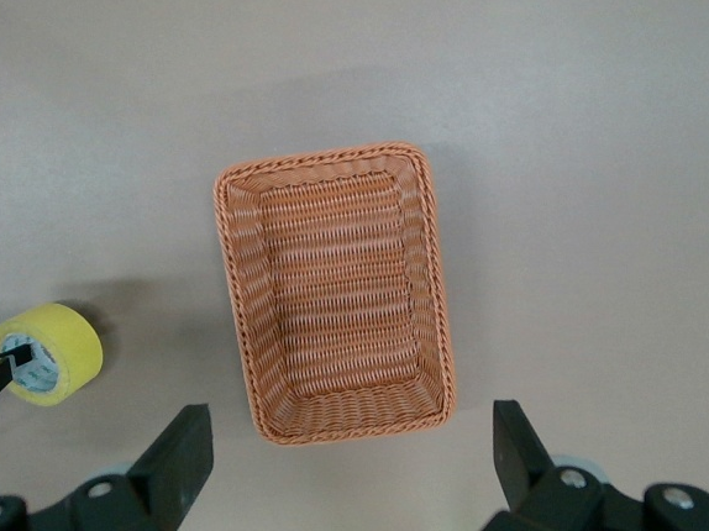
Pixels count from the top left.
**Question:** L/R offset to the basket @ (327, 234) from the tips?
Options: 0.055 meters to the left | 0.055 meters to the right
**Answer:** 0.055 meters to the left

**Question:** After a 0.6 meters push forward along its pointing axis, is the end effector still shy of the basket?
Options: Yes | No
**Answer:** No

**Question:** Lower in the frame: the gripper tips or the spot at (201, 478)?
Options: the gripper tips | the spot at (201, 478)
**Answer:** the spot at (201, 478)

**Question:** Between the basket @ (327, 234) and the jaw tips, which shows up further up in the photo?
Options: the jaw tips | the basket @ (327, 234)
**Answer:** the basket @ (327, 234)

